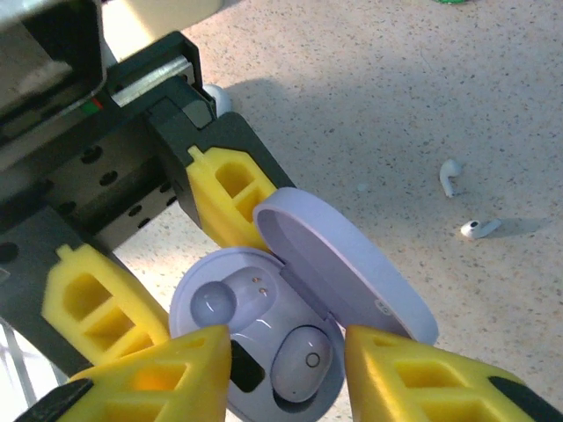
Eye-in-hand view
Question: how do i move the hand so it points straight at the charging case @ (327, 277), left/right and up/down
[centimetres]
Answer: 1.2 cm to the right, 1.1 cm up

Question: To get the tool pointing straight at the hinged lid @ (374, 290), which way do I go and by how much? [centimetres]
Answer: 1.9 cm to the right, 2.4 cm up

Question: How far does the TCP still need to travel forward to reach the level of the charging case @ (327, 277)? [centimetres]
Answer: 1.5 cm

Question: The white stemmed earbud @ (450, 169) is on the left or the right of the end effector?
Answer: right

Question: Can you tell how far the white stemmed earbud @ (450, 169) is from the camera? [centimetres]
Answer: 28.8 cm

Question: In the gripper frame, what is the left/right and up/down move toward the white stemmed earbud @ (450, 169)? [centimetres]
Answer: 13.9 cm to the right, 2.1 cm down

